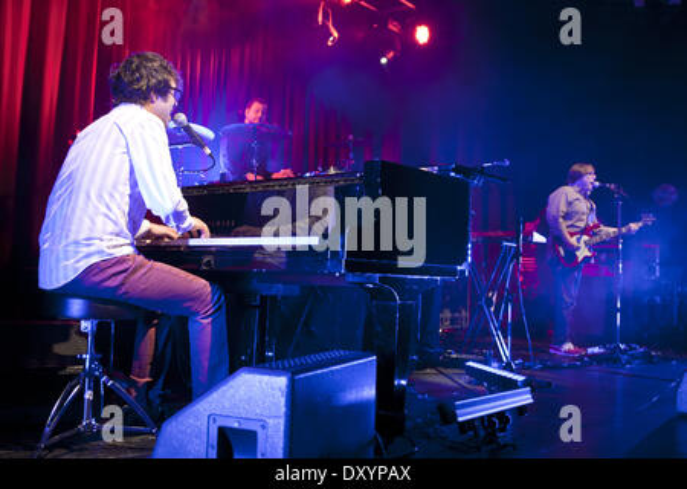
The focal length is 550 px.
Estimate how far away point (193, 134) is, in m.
2.996
